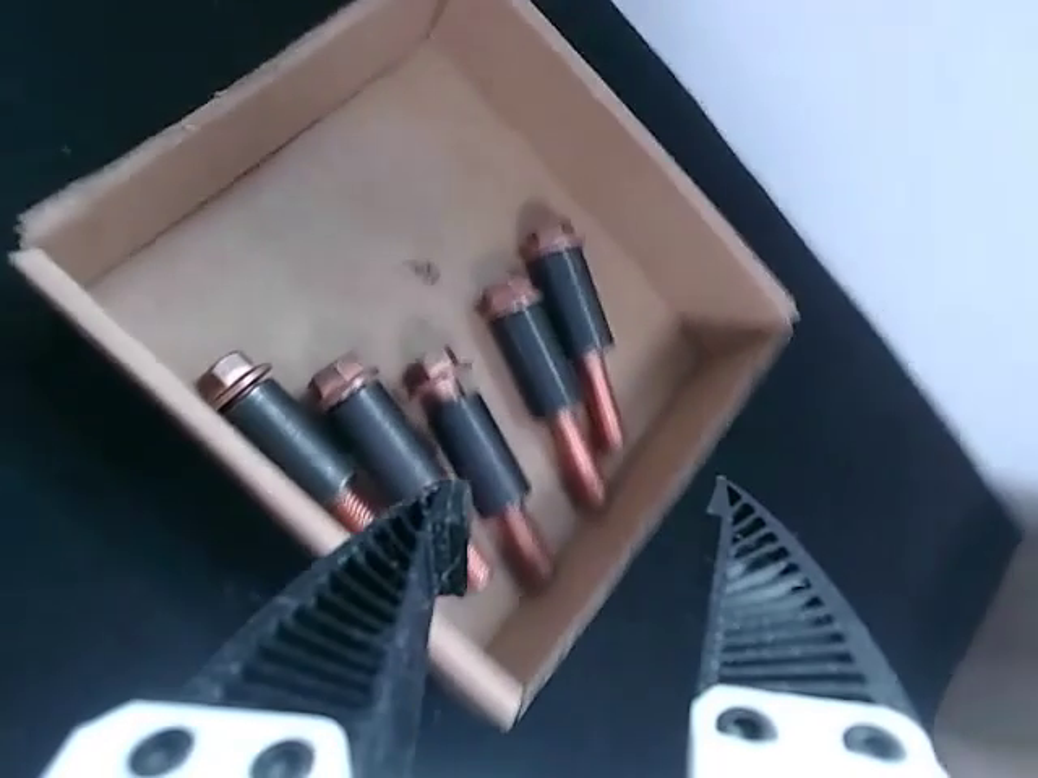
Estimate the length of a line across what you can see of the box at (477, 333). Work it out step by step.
Actual span ~ 17.2 cm
Edge pixels: (226, 91), (662, 512)
Span in pixels = sqrt((662 - 226)**2 + (512 - 91)**2) = 606 px
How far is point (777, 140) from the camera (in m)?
0.30
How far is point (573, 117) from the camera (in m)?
0.25
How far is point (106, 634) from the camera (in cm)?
19.4
